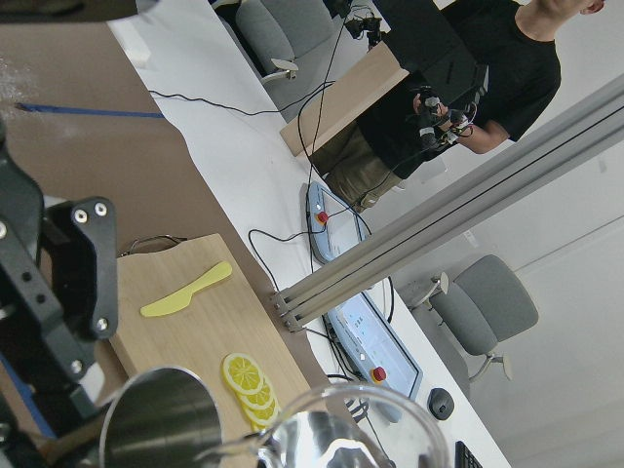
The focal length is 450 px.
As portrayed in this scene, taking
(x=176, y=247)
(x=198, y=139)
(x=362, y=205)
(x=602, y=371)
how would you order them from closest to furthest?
1. (x=176, y=247)
2. (x=198, y=139)
3. (x=362, y=205)
4. (x=602, y=371)

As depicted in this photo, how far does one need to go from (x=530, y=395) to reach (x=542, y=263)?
0.761 m

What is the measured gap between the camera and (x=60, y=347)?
16.3 cm

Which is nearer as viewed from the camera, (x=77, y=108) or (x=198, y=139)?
(x=77, y=108)

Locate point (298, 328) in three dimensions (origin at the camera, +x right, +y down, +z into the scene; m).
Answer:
(-0.023, 0.150, 0.705)

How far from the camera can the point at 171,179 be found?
0.701 m

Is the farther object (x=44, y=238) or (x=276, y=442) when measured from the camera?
(x=44, y=238)

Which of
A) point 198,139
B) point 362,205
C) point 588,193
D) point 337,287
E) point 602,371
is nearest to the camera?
point 337,287

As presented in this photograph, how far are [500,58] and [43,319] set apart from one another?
61.42 inches

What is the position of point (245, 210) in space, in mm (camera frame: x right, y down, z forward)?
(-151, -50, 1003)

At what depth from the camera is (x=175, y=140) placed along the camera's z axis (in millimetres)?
754

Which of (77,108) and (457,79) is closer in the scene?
(77,108)

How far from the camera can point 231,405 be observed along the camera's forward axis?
538 mm

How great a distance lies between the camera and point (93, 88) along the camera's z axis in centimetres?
67.9

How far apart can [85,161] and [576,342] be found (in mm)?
2515

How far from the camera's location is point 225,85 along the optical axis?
1.257m

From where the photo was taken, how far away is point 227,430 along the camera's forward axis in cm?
51.5

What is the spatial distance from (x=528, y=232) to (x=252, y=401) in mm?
2142

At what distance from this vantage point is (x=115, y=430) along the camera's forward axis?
0.147 m

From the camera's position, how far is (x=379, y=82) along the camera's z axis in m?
1.211

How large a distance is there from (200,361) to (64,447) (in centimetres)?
39.5

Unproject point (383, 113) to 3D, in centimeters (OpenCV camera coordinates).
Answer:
(24.7, -41.7, 158.0)

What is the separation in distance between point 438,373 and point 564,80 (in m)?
1.624
